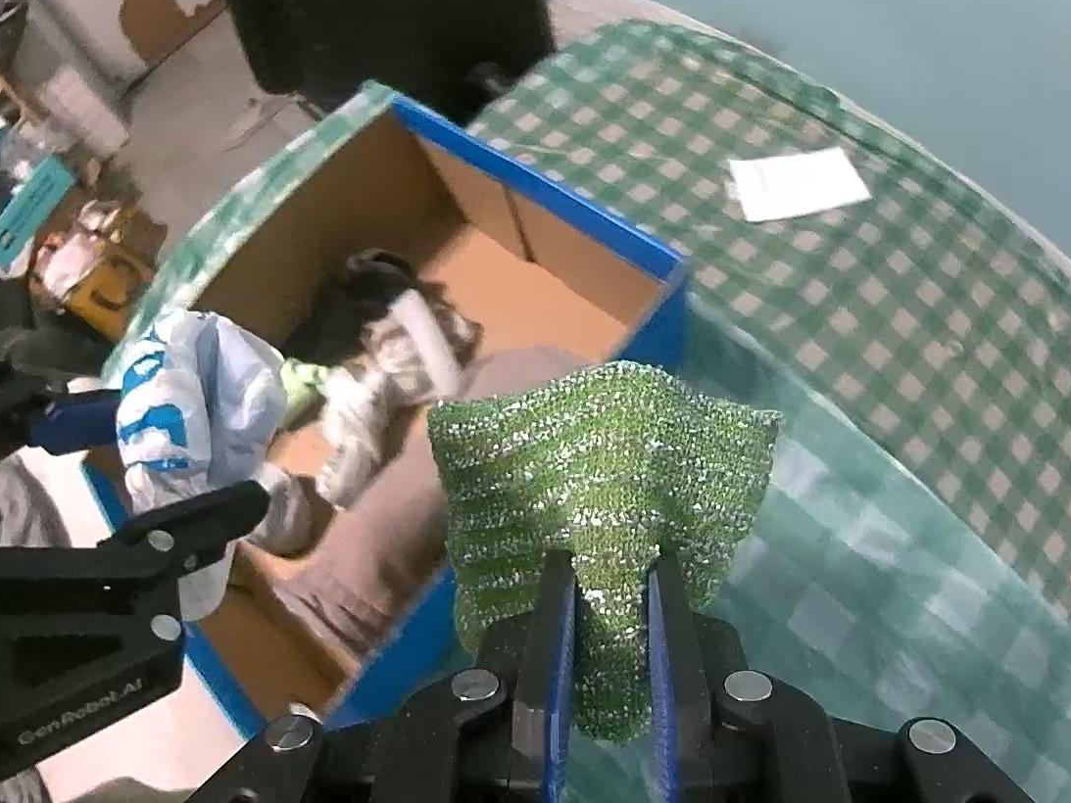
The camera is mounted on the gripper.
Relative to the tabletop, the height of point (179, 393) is 0.225 meters.
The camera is 0.342 meters above the tabletop.
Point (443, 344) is 0.025 meters above the tabletop.
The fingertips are 0.208 meters off the tabletop.
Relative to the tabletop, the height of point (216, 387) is 0.214 meters.
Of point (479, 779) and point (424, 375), point (424, 375) is lower.
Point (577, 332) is 0.000 meters above the tabletop.
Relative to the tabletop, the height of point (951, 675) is 0.000 meters.
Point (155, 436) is 0.225 meters above the tabletop.
